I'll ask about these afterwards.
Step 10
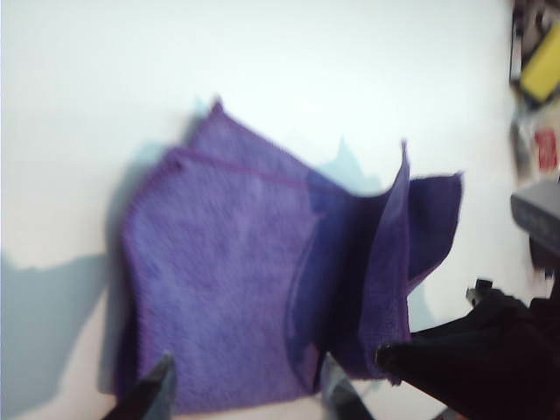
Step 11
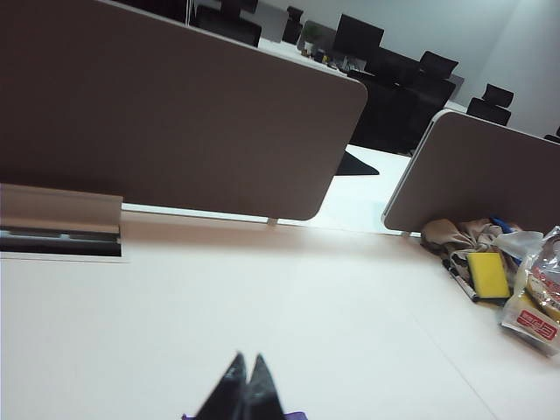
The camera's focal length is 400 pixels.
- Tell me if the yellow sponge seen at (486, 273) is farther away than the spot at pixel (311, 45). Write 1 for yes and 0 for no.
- 0
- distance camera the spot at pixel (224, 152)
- 738mm.
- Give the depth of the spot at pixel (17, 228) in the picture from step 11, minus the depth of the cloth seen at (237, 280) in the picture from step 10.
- 401mm.
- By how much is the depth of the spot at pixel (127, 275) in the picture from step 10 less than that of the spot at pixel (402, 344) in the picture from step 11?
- 490mm.
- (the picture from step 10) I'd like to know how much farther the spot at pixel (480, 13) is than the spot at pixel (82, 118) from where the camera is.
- 397mm.
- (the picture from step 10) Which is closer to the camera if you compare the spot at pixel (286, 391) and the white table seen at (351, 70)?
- The spot at pixel (286, 391).
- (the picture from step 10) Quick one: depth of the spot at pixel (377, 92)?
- 360mm.
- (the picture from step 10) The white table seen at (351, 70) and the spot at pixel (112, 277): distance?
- 246mm.
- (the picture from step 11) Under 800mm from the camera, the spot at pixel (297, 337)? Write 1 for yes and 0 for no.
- 1
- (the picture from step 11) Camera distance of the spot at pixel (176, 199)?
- 761mm.
